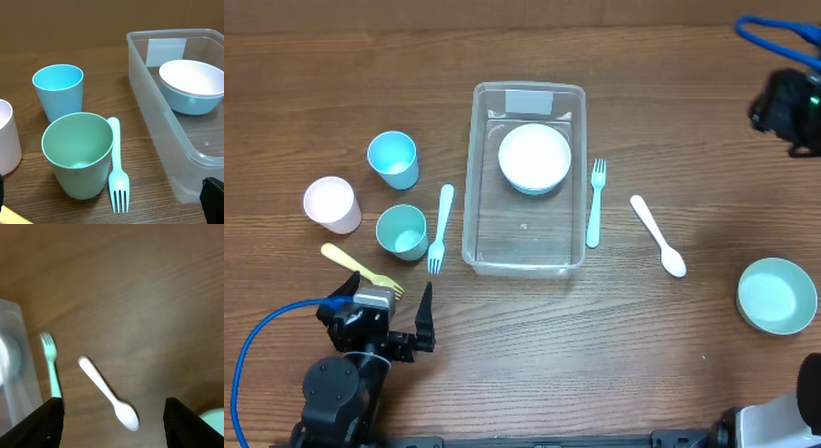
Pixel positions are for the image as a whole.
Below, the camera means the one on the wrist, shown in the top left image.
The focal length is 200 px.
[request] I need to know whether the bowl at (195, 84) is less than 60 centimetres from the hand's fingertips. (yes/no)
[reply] yes
